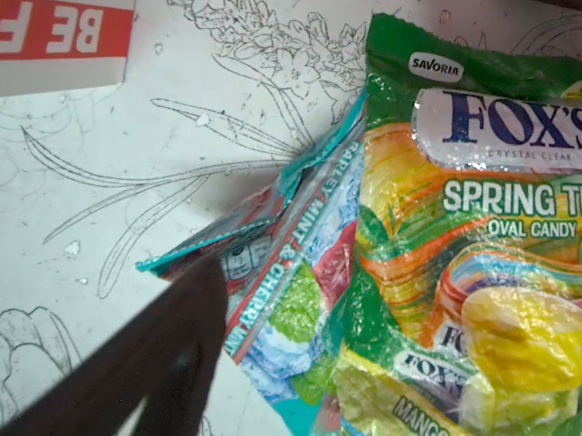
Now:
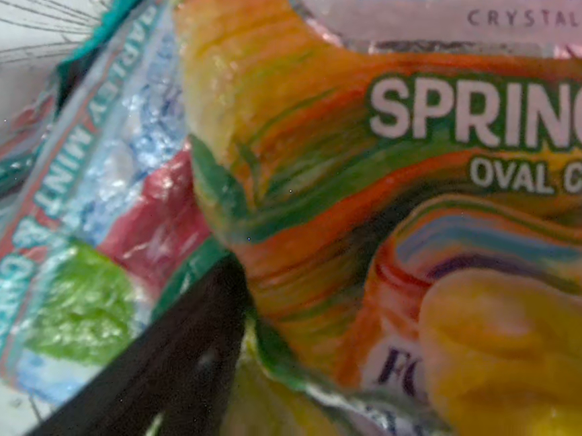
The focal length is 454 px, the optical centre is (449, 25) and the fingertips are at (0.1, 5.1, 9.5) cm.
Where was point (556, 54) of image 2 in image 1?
[526, 171]
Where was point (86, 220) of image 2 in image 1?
[312, 248]
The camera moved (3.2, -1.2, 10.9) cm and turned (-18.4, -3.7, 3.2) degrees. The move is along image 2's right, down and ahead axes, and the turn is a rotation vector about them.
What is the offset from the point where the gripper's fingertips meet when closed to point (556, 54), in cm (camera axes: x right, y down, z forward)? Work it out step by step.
Match in image 1: (526, 171)
Lens distortion: small, but non-square pixels can throw off triangulation
Estimated depth ≈ 7.9 cm
Right of the camera = (x - centre x) * depth / focal length = (556 - 449) * 7.9 / 454 = 1.9 cm
Down from the camera = (y - centre y) * depth / focal length = (54 - 25) * 7.9 / 454 = 0.5 cm
From the fingertips = (right, down, depth) - fingertips = (1.9, 0.5, 7.9) - (0.1, 5.1, 9.5) = (1.8, -4.6, -1.6) cm
Would the fingertips close on that exact spot? no
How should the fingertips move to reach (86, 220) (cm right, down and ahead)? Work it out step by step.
Match in image 1: (312, 248)
Lens distortion: small
With the camera's turn undone = (312, 248) rotated by (18.4, 3.7, -3.2) degrees = (362, 90)
Disparity in x = 362 - 86 = 276 px
Pixels from centre = 362 - 449 = -87 px
Depth = (focal length * move right - pixels from centre * move ahead) / disparity = (454 * 3.2 - (-87) * 10.9) / 276 = (1452.8 - (-948.3)) / 276 = 2401.1 / 276 = 8.7 cm
Right of the camera ≈ -7.0 cm
Down from the camera ≈ 3.5 cm
From the fingertips = (right, down, depth) - fingertips = (-7.0, 3.5, 8.7) - (0.1, 5.1, 9.5) = (-7.1, -1.6, -0.8) cm
Would the fingertips close on that exact spot? no
